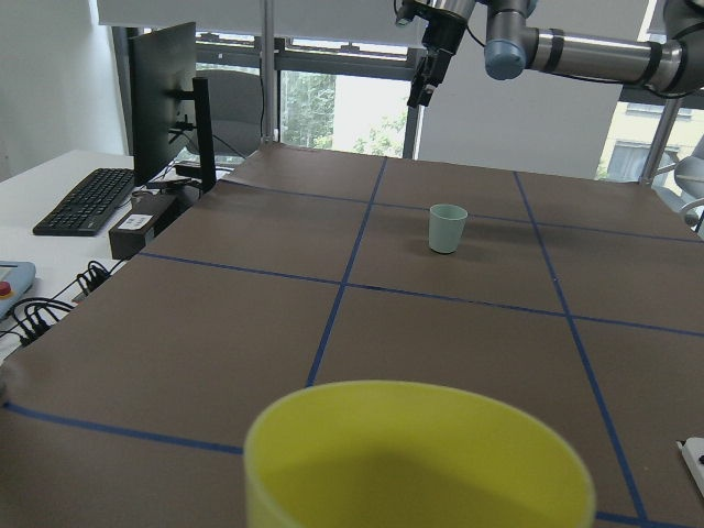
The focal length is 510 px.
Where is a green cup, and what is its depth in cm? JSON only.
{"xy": [448, 219], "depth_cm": 101.2}
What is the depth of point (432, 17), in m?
0.958
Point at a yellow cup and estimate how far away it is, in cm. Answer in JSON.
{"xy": [350, 453], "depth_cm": 16.1}
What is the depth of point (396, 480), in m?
0.164
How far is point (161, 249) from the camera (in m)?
0.985
